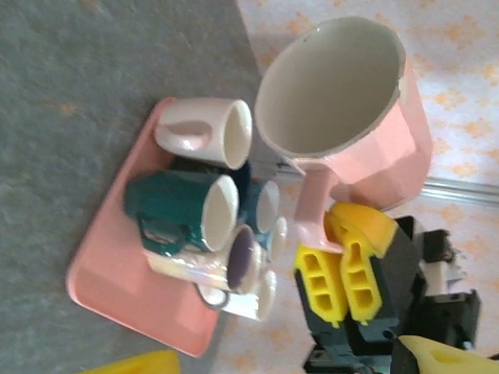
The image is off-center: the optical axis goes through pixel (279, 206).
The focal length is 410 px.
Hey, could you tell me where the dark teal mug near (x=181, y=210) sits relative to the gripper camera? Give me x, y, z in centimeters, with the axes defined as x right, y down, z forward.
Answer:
(-10.1, 0.4, 42.6)
